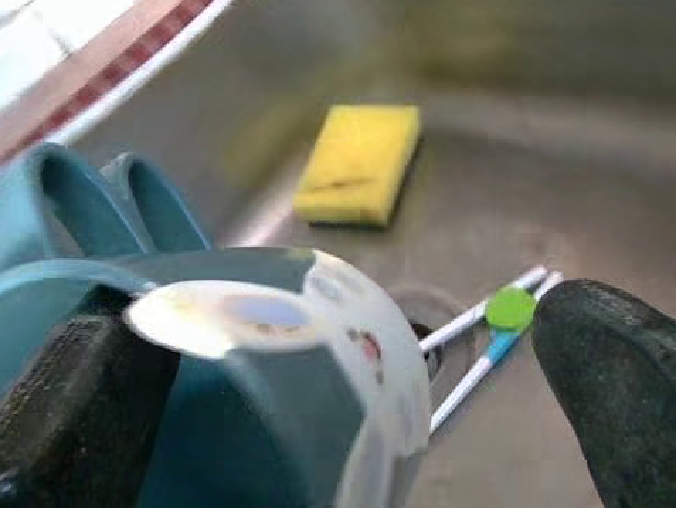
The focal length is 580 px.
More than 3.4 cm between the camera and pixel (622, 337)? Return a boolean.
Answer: True
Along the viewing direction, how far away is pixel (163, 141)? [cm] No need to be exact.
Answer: 33 cm.
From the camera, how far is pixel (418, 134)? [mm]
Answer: 409 mm.
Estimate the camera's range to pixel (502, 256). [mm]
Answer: 341 mm.
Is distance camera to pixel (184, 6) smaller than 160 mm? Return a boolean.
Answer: False
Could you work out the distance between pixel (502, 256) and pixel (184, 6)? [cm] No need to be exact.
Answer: 25 cm.
